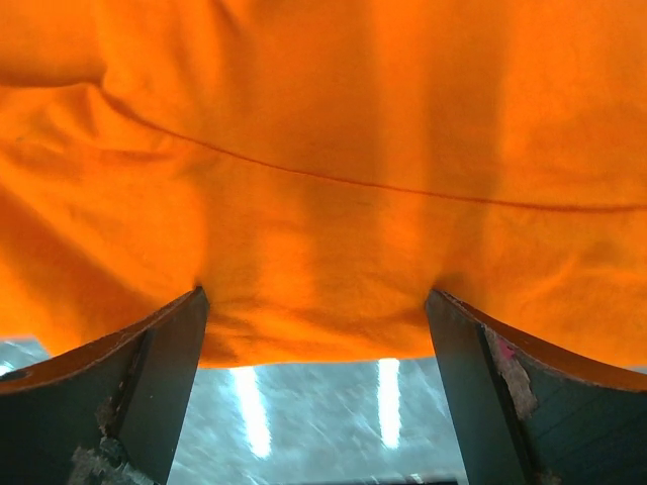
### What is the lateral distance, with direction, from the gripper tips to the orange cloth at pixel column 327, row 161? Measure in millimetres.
Right by 4 millimetres

